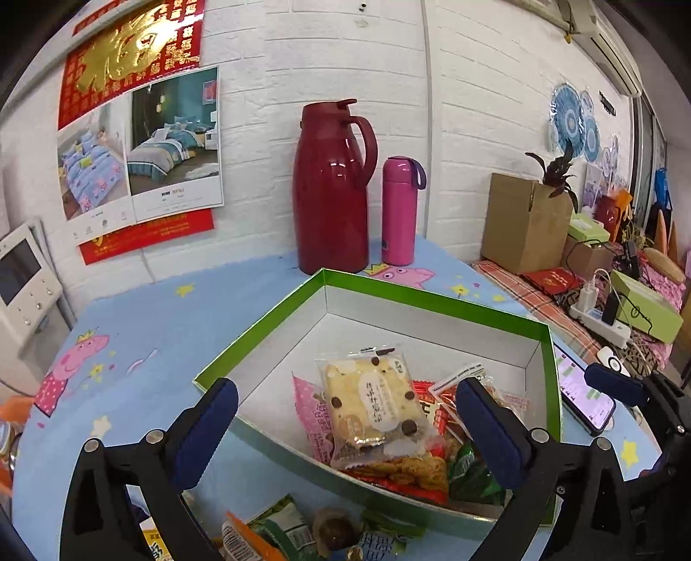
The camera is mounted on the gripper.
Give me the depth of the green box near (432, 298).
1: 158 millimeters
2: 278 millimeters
2: 278 millimeters
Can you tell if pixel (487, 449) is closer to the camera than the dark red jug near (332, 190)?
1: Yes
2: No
1: Yes
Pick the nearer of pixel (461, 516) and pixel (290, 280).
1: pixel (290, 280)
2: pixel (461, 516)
2: pixel (461, 516)
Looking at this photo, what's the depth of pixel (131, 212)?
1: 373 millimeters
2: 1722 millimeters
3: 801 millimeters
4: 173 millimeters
1: 373 millimeters
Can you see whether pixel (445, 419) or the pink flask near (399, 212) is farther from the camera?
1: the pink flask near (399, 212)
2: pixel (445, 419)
1: the pink flask near (399, 212)
